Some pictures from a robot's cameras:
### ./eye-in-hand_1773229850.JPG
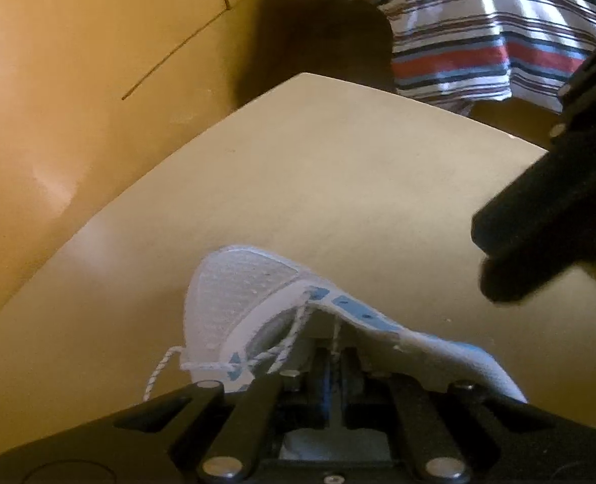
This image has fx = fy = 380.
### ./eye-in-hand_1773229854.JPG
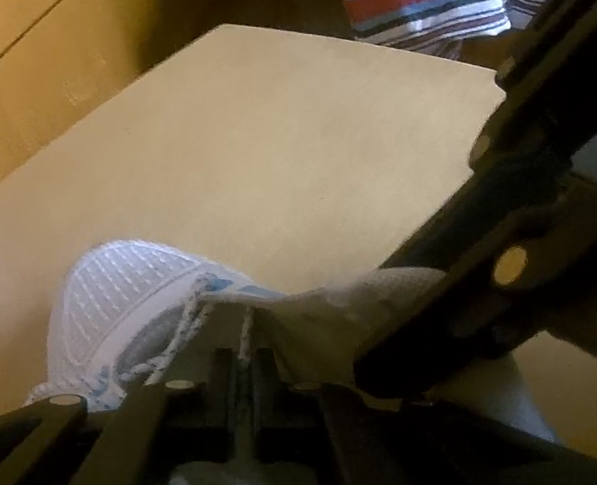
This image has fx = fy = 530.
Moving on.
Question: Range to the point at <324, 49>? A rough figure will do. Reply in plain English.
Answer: The estimated depth of the point at <324, 49> from the camera is 43 centimeters.

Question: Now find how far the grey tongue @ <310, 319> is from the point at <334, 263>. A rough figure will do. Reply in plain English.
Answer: A string stretched from the point at <334, 263> to the grey tongue @ <310, 319> would measure 14 centimeters.

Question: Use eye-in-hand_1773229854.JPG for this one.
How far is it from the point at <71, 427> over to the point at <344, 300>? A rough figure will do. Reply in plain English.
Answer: The distance from the point at <71, 427> to the point at <344, 300> is 7 centimeters.

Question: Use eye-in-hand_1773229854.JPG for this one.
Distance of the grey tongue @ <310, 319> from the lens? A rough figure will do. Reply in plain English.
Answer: The z-distance from the camera to the grey tongue @ <310, 319> is 13 centimeters.

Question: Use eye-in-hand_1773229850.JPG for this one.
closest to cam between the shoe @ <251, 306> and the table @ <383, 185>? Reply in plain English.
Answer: Of the shoe @ <251, 306> and the table @ <383, 185>, nearest the camera position is the shoe.

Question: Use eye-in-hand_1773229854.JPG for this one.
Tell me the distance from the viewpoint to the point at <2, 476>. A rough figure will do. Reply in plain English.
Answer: Looking through the camera, the point at <2, 476> is about 6 centimeters away.

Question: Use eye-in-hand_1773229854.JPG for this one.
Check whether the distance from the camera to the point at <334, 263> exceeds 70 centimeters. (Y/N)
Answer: N

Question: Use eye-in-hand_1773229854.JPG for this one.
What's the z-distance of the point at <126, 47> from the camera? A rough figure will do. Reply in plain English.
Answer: The point at <126, 47> appears at a camera distance of 73 centimeters.

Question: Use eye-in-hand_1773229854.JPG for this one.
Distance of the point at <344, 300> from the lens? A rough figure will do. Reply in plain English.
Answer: Looking through the camera, the point at <344, 300> is about 12 centimeters away.

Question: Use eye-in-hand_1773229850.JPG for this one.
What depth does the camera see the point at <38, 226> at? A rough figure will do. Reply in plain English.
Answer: Measured from the camera, the point at <38, 226> is 38 centimeters away.

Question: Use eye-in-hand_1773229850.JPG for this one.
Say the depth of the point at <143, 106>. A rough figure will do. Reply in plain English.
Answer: The point at <143, 106> sits 51 centimeters from the camera.

